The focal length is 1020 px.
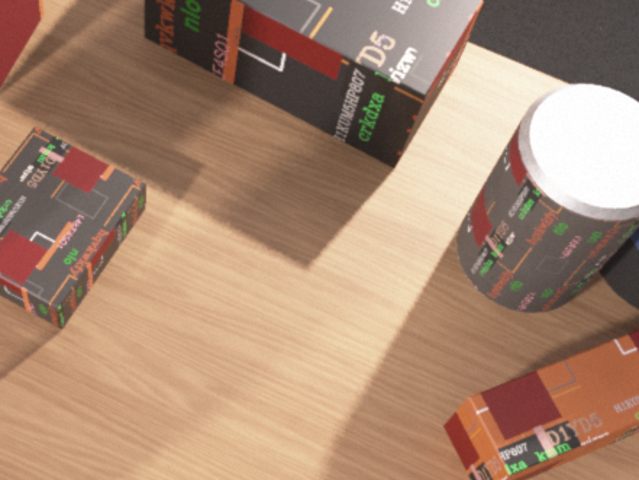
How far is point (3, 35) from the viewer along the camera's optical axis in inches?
21.87

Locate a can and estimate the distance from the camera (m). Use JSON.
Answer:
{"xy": [564, 196], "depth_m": 0.469}

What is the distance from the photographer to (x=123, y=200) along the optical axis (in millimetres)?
525

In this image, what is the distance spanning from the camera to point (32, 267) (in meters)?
0.499

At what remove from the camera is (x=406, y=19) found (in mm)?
555

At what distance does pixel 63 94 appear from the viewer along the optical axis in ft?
1.910

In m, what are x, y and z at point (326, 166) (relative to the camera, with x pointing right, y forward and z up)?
(0.004, 0.587, 0.042)

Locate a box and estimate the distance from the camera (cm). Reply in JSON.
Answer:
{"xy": [309, 10], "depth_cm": 54.7}

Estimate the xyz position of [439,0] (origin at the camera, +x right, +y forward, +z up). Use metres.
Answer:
(0.064, 0.564, 0.128)

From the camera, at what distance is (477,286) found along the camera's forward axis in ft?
1.829

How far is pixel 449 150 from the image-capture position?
0.606 meters

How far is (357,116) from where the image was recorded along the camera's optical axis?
1.876 feet
